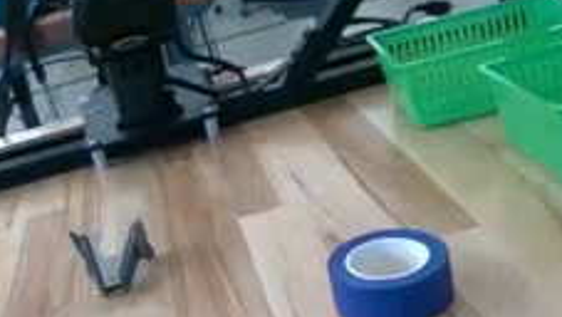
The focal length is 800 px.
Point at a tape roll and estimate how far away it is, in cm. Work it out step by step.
Position in the image: (389, 268)
Endpoints: (333, 285), (451, 274)
Size in pixels = √((451 - 333)² + (285 - 274)²) = 119 px
Actual size ≈ 5.8 cm
Distance from the camera = focal length × actual size / size in pixels = 800 × 5.8 / 119 = 39.0 cm
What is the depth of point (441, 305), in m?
0.40
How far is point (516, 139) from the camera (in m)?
0.54
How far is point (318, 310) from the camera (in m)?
0.43
